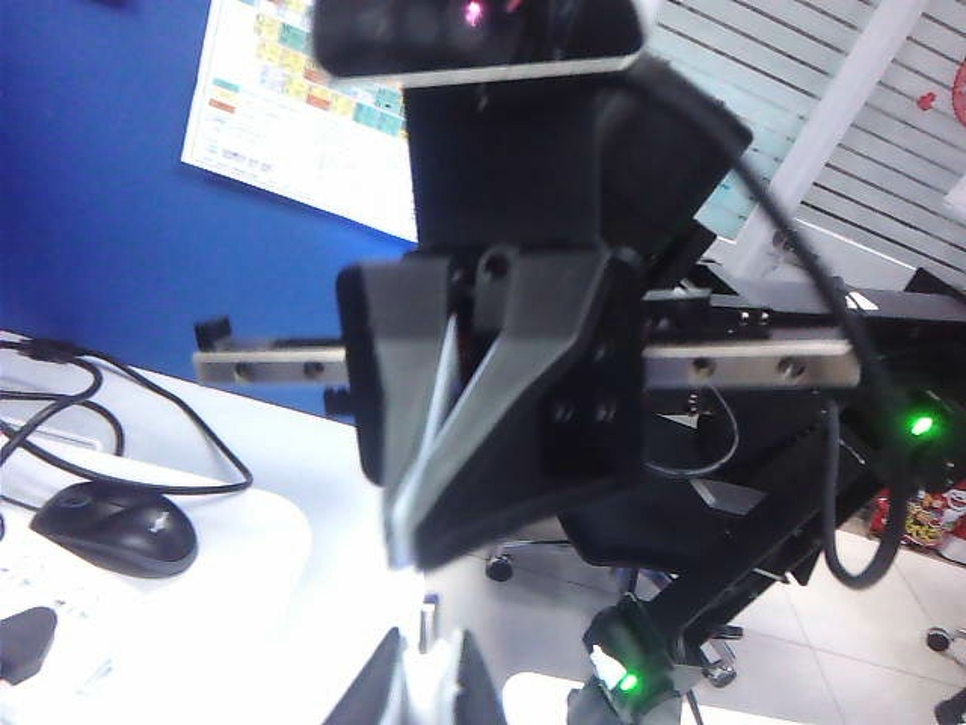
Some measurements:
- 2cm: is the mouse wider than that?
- yes
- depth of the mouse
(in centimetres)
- 47cm
